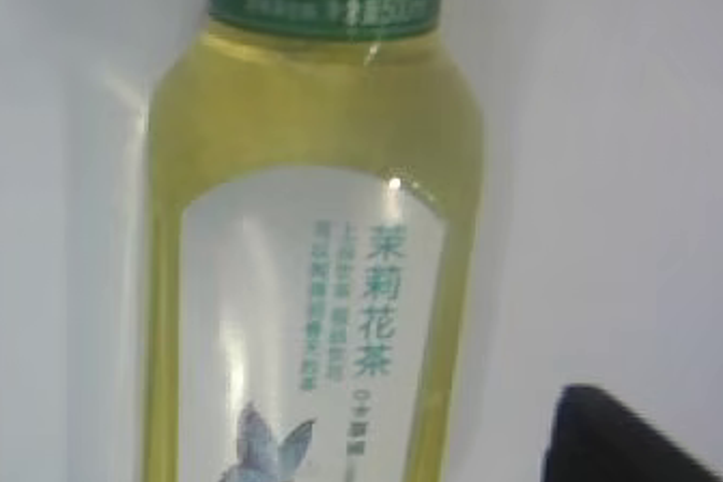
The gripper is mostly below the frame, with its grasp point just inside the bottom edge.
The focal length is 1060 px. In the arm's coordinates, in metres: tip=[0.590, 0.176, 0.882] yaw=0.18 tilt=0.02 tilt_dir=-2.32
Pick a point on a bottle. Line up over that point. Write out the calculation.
Bottle: at (317, 125)
Going straight down, the gripper lands at: (266, 250)
Error right in the image ~ 0.008 m
Error up in the image ~ 0.021 m
Image right, in the arm's axes = (cos(yaw), sin(yaw)) = (cos(0.18), sin(0.18)) = (0.984, 0.179)
Image up, in the arm's axes = (-sin(yaw), cos(yaw)) = (-0.179, 0.984)
Move = error right * image right + error up * image up = 0.008 * (0.984, 0.179) + 0.021 * (-0.179, 0.984) = (0.004, 0.022) m
Goal = tip + move = (0.590, 0.176) + (0.004, 0.022) = (0.594, 0.198) m
Length of the move = sqrt(0.004**2 + 0.022**2) = 0.022 m
Lined up before moving (within 0.02 m)? 0.022 >= 0.02, so no
